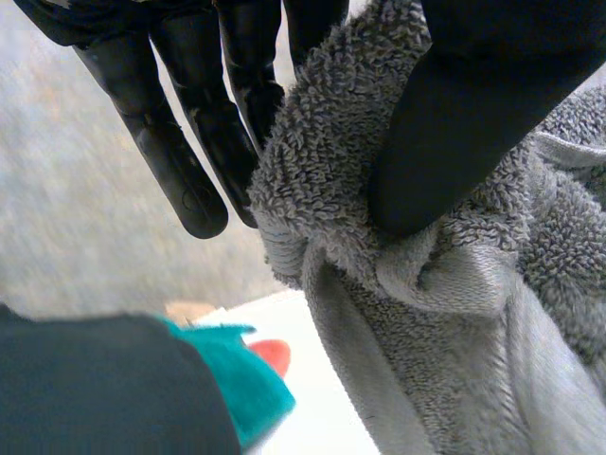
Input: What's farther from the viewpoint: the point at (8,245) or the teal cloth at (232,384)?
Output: The point at (8,245)
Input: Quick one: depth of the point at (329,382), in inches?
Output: 15.4 in
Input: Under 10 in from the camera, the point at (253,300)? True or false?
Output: False
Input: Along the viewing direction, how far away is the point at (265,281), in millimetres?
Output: 680 mm
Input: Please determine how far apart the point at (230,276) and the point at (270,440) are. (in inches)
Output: 14.2 in
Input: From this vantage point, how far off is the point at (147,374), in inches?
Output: 11.6 in
